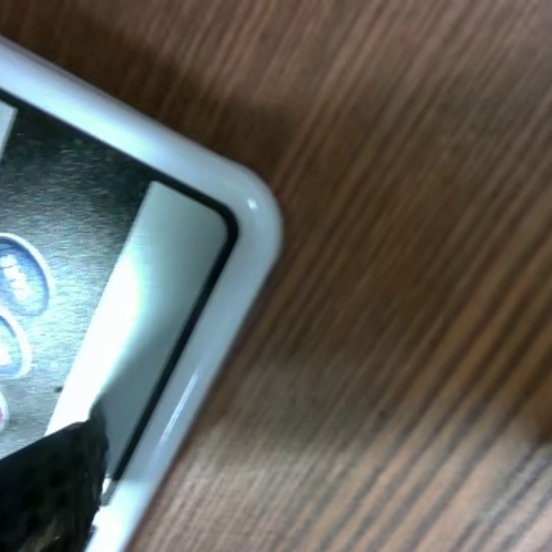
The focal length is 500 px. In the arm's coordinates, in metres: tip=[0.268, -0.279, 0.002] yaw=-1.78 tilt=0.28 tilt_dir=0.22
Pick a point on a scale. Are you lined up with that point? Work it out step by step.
Scale: at (66, 238)
Spot straight below the gripper: (349, 420)
Error right in the image ≈ -0.047 m
Error up in the image ≈ 0.041 m
Image right, in the arm's axes = (cos(yaw), sin(yaw)) = (cos(-1.78), sin(-1.78)) = (-0.208, -0.978)
Image up, in the arm's axes = (-sin(yaw), cos(yaw)) = (0.978, -0.208)
Move = error right * image right + error up * image up = -0.047 * (-0.208, -0.978) + 0.041 * (0.978, -0.208) = (0.050, 0.037) m
Target = tip + move = (0.268, -0.279) + (0.050, 0.037) = (0.318, -0.242) m
Length of the move = sqrt(0.050^2 + 0.037^2) = 0.062 m
Lined up (within 0.02 m)? 0.062 >= 0.02, so no
